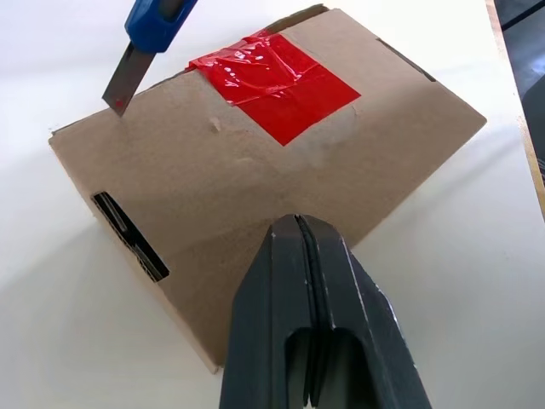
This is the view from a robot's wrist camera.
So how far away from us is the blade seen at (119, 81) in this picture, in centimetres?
approx. 11.2 cm
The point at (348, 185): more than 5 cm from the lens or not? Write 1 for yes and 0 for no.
1
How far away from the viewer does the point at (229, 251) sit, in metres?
approx. 0.095 m
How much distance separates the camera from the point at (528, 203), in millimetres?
approx. 184 mm
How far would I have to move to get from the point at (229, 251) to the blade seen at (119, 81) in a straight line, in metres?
approx. 0.070 m
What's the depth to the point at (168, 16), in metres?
approx. 0.094 m
